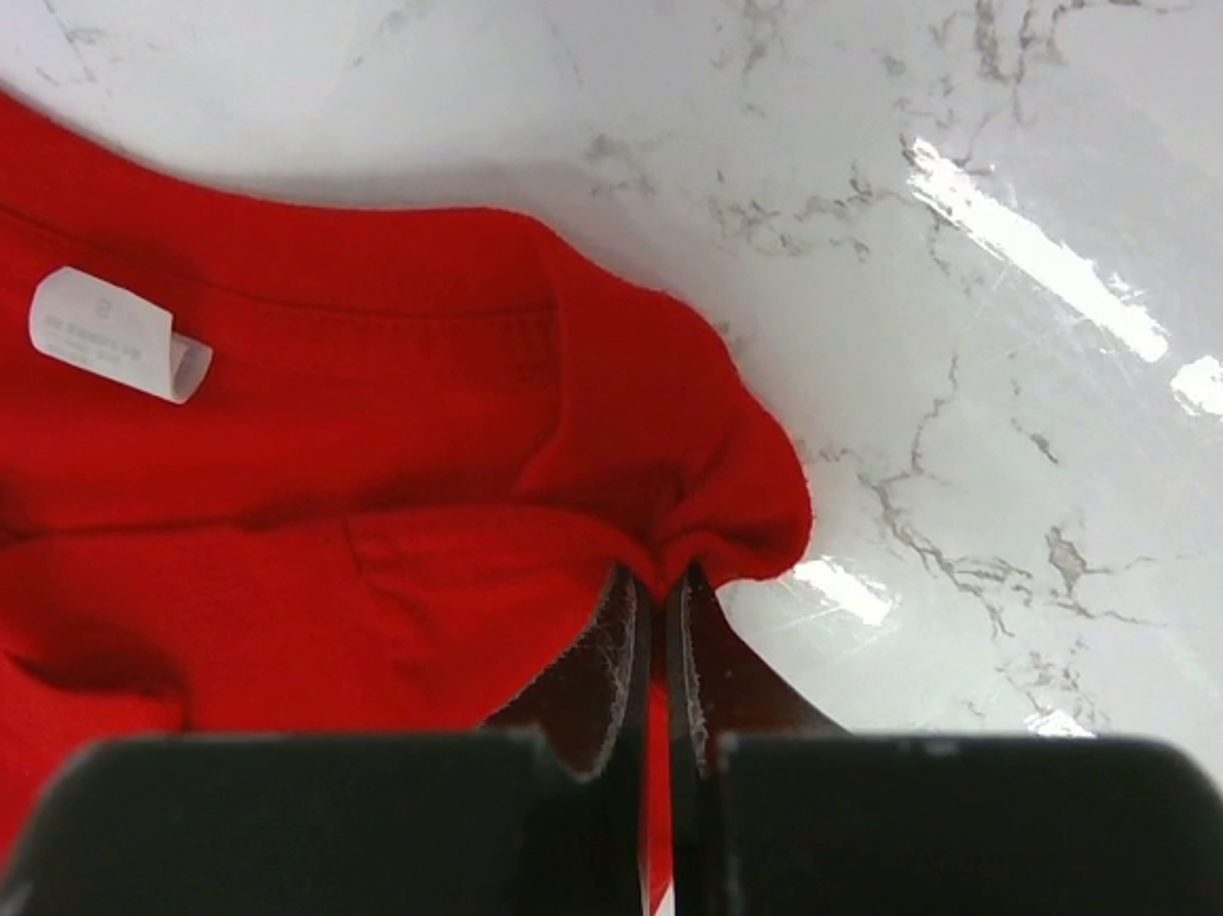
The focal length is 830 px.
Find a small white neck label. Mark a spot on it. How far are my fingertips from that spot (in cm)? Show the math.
Where the fingertips would meet: pixel (662, 580), depth ≈ 14.9 cm
Small white neck label: pixel (87, 324), depth ≈ 13.7 cm
Forward = object depth − fingertip depth = 13.7 − 14.9 = -1.2 cm
Right of the fingertips ≈ -9.6 cm
Down from the fingertips ≈ -4.4 cm
Straight-line distance = √(forward² + right² + down²) = √((-1.2)² + (-9.6)² + (-4.4)²) = 10.6 cm
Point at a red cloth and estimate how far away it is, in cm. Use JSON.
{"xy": [445, 422], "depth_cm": 14.3}
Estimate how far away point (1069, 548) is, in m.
0.141
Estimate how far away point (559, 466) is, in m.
0.142
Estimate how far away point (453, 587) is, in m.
0.155
